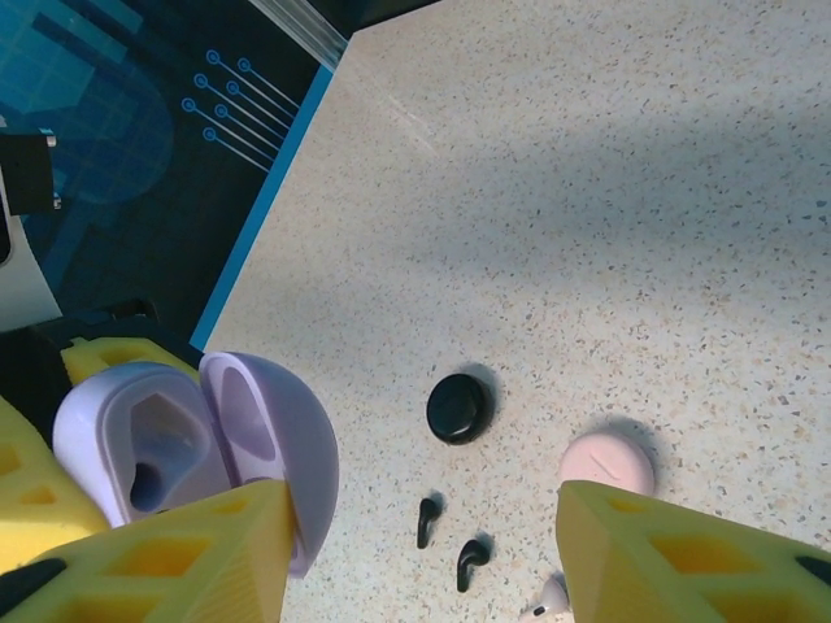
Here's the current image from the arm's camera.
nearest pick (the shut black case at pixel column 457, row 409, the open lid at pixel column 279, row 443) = open lid
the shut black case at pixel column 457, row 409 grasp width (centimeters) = 4.5
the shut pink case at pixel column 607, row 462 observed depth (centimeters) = 26.4
